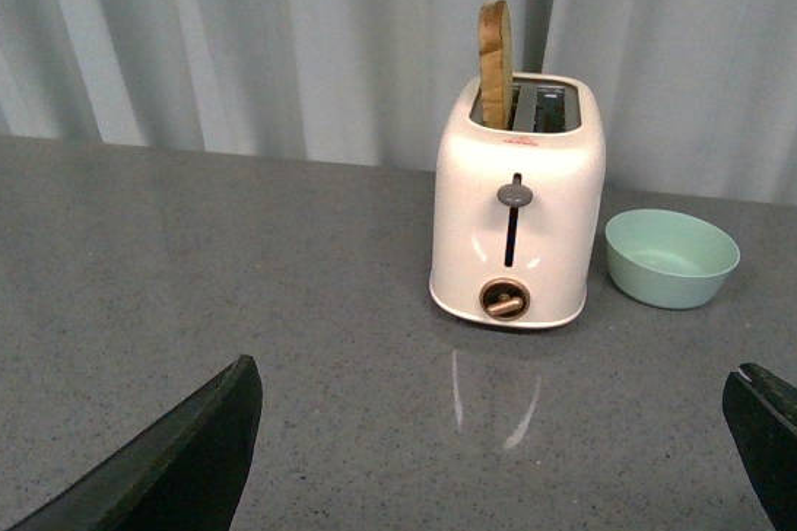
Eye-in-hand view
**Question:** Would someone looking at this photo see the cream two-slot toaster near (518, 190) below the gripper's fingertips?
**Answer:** No.

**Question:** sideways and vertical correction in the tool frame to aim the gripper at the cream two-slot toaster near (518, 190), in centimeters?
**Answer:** It's 4.7 centimeters to the right and 8.7 centimeters down in the gripper's frame.

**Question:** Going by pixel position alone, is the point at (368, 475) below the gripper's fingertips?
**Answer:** Yes.

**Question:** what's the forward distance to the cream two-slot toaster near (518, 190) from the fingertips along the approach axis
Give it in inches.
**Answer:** 11.1 inches more.

